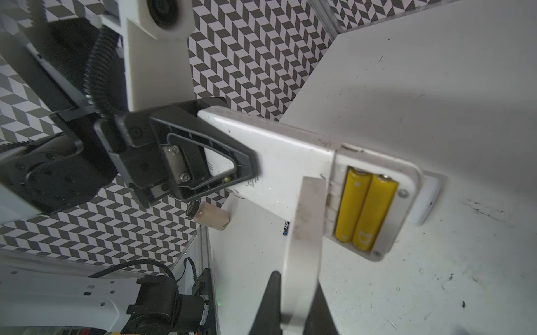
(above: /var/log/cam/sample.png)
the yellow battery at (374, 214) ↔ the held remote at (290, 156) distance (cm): 4.7
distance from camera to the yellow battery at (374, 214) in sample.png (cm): 8.5
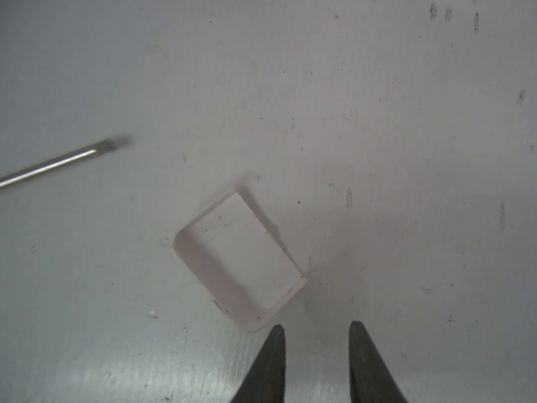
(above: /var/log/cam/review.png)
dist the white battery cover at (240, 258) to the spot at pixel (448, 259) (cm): 11.2
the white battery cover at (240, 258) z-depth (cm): 11.2
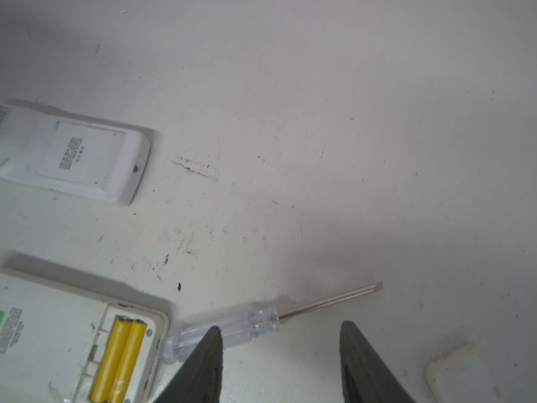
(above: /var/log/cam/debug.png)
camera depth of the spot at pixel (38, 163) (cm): 17.1
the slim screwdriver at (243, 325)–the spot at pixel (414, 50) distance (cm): 25.0
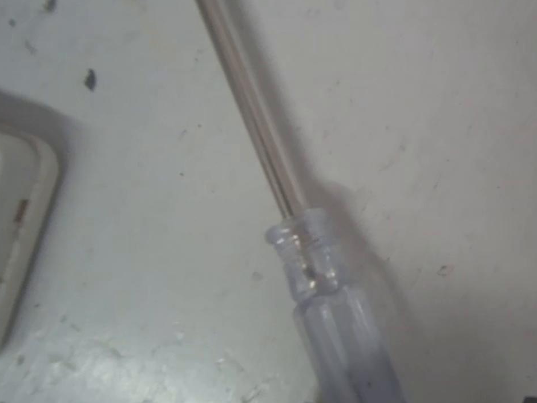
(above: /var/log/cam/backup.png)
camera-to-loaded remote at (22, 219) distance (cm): 11.0
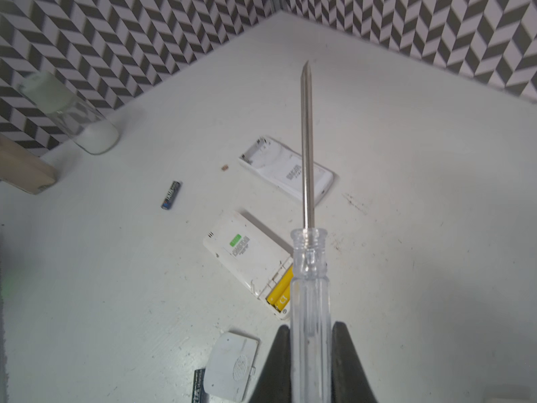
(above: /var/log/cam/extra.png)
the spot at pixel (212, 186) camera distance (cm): 35.4
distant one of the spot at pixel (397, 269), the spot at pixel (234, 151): spot at pixel (234, 151)
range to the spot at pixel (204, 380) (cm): 21.5
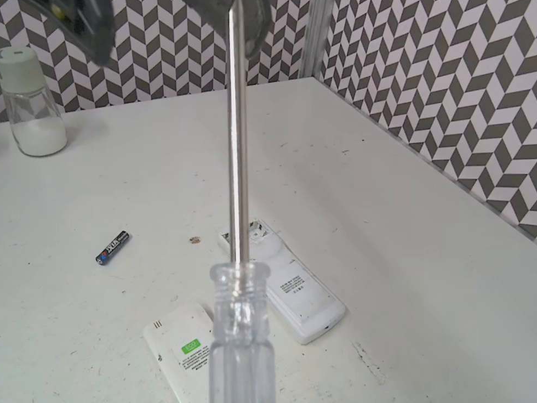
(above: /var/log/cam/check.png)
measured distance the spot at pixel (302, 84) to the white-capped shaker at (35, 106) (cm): 50.4
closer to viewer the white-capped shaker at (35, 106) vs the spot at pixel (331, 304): spot at pixel (331, 304)
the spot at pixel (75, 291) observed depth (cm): 32.5
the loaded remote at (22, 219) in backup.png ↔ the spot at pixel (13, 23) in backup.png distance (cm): 4.5
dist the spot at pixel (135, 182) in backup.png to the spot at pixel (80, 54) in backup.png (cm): 3.2
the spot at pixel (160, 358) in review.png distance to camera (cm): 10.9
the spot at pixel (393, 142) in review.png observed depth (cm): 11.9
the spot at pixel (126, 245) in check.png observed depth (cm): 37.9
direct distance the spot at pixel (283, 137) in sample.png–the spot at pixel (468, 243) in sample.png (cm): 19.9
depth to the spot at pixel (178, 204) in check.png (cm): 44.3
